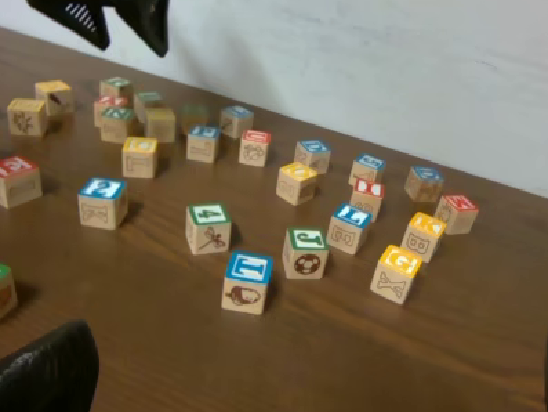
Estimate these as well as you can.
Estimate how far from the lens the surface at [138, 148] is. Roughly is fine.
Approx. 45cm.
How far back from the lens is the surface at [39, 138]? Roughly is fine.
Approx. 50cm.
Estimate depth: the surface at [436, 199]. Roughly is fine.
Approx. 51cm.
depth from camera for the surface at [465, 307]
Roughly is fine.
Approx. 37cm.
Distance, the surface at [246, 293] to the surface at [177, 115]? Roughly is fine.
Approx. 35cm.
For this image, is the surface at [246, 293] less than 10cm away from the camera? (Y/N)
N.
